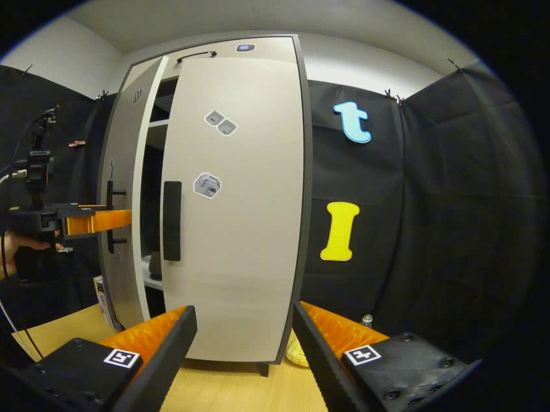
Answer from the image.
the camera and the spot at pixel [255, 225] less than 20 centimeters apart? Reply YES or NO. NO
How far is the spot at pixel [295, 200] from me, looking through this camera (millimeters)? 374 millimeters
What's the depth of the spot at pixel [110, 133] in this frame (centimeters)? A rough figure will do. 37 centimeters
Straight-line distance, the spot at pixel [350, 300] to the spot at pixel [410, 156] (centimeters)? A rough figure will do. 93 centimeters
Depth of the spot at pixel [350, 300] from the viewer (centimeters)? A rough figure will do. 99 centimeters
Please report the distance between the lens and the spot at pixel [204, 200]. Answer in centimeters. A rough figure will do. 34 centimeters
